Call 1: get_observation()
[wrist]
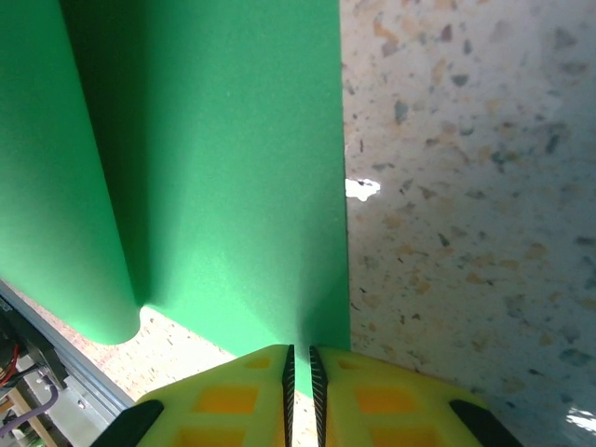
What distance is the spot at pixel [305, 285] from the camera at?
3.2 inches.
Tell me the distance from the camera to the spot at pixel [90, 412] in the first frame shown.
14.8 inches.
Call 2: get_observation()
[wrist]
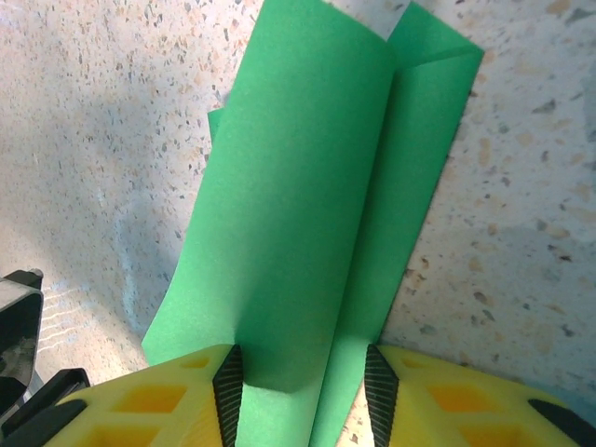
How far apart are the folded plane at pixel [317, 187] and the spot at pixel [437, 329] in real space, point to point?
1.6 inches.
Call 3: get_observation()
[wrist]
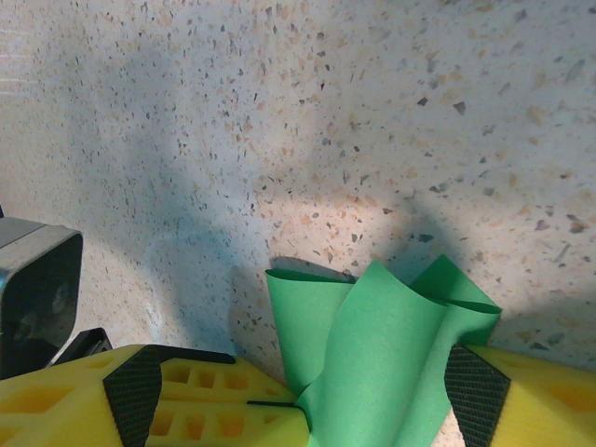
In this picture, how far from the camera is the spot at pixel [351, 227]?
4.1 inches.
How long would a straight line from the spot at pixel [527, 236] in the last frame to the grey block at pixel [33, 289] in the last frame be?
4.8 inches.
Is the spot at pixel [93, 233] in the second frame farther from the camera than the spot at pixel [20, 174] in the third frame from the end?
Yes.
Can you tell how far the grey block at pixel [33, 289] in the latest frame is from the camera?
3.8 inches.
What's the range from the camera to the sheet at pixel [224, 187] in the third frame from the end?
3.3 inches.
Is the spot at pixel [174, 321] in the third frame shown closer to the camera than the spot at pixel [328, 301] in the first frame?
No.
